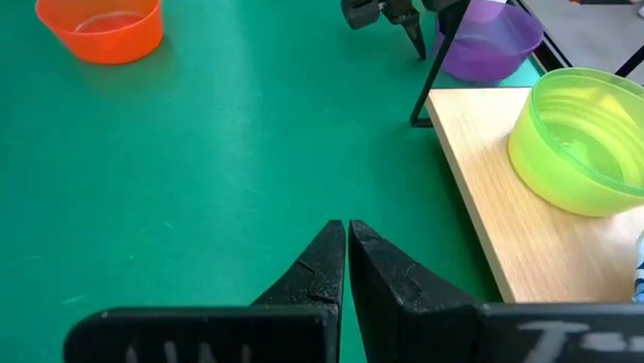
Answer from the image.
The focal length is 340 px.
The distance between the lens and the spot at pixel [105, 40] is 32 centimeters.
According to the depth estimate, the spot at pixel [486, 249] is 23 centimeters from the camera.
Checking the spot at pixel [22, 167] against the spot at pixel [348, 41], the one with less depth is the spot at pixel [22, 167].
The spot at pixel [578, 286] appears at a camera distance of 21 centimeters.
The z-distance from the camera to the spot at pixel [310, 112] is 33 centimeters.
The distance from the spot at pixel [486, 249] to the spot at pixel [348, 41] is 28 centimeters.
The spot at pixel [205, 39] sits 38 centimeters from the camera.
